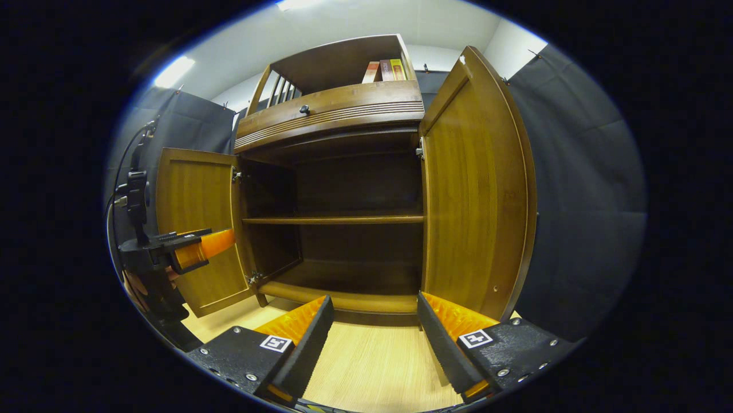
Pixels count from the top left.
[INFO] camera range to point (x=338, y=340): 40.1 cm
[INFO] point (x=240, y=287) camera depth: 44.7 cm
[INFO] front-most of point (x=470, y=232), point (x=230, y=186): point (x=470, y=232)
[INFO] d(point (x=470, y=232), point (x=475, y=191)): 4.8 cm
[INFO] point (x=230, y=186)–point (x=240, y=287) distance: 37.4 cm
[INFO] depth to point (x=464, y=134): 15.4 cm
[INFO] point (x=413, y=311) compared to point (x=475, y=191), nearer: point (x=475, y=191)
